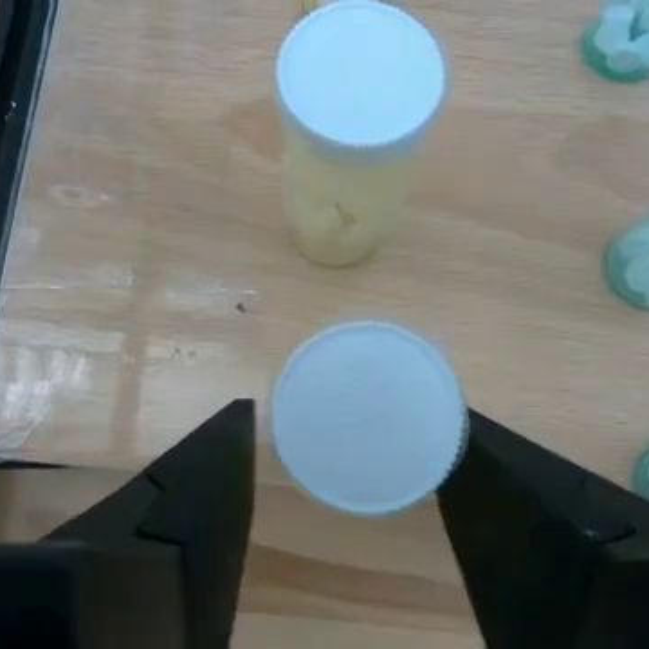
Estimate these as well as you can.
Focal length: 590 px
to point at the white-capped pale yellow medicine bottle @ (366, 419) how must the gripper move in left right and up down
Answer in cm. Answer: Jog 0.1cm to the right and 1.7cm up.
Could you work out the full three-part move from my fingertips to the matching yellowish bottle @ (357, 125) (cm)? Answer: 0.1cm to the right, 5.4cm up and 0.2cm back to reach the matching yellowish bottle @ (357, 125).
